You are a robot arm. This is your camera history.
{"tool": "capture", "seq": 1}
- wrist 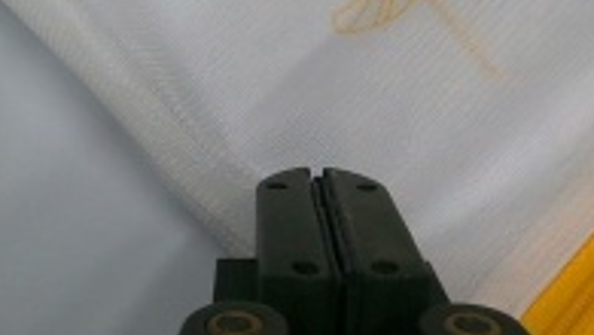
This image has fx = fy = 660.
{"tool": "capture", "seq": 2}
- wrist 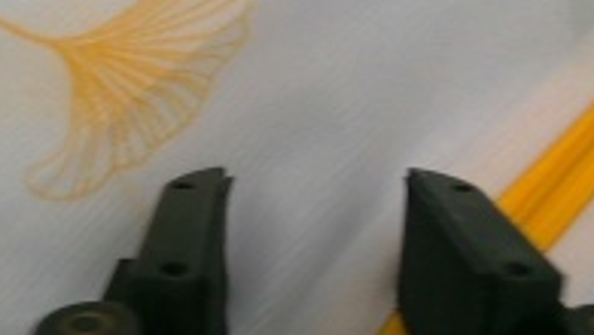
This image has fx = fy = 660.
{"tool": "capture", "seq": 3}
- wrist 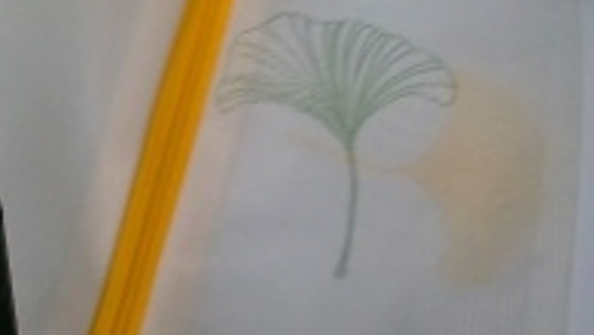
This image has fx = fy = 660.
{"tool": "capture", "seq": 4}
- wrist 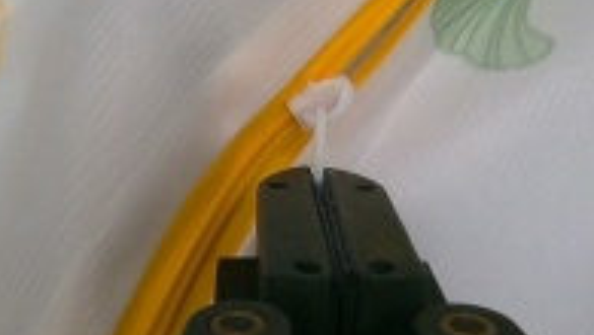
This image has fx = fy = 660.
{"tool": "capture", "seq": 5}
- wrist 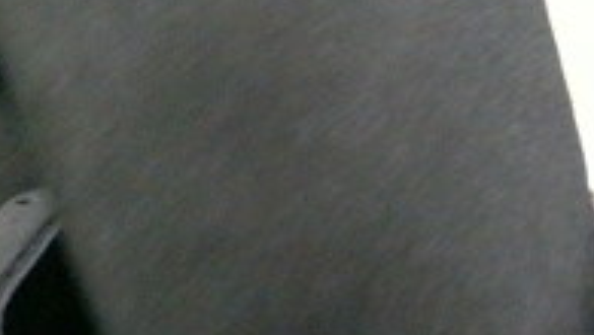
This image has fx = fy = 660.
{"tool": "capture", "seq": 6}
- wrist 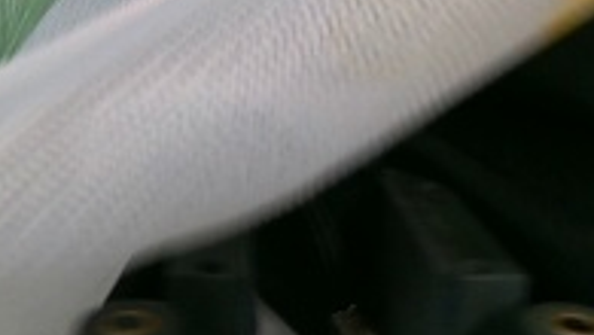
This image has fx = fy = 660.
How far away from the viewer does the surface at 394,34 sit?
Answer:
7.7 cm
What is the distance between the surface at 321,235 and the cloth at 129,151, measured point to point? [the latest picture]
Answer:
4.0 cm
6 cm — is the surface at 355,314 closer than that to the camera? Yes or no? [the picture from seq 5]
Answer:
No
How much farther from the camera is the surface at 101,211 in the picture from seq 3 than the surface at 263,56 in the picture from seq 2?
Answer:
2.5 cm
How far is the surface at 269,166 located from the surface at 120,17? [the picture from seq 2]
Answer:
4.2 cm
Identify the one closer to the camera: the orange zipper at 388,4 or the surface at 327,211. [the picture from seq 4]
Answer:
The surface at 327,211
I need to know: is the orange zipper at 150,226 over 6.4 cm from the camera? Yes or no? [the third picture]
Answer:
Yes
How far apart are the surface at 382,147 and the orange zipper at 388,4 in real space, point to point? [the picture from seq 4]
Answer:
3.0 cm
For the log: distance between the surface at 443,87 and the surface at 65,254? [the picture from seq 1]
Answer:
7.2 cm
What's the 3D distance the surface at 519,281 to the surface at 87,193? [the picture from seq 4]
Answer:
8.1 cm
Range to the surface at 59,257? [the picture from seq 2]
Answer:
10.6 cm
